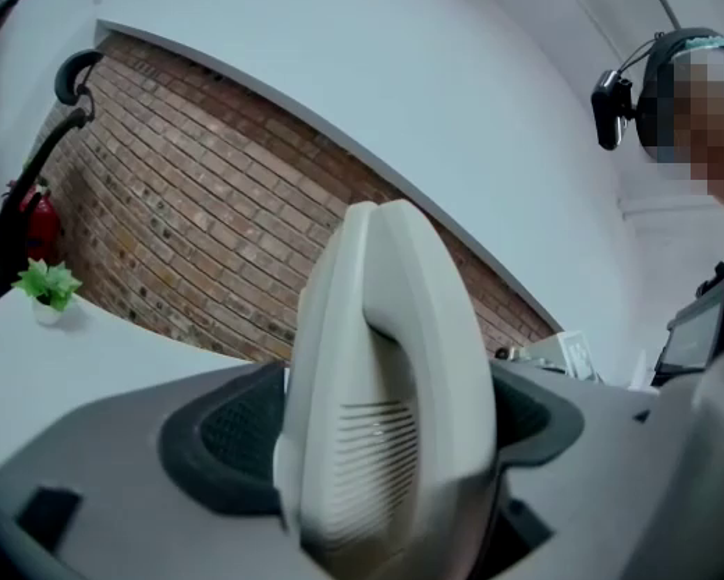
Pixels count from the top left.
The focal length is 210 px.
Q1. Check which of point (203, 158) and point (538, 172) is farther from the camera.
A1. point (538, 172)

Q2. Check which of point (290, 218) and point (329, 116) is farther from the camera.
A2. point (290, 218)

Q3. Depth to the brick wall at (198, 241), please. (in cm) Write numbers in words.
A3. sixty centimetres

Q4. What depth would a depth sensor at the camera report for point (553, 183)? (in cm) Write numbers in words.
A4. sixty-nine centimetres

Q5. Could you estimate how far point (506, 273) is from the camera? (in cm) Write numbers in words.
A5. seventy-four centimetres

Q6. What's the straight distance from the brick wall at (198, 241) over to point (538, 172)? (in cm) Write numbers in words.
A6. one hundred thirty-eight centimetres

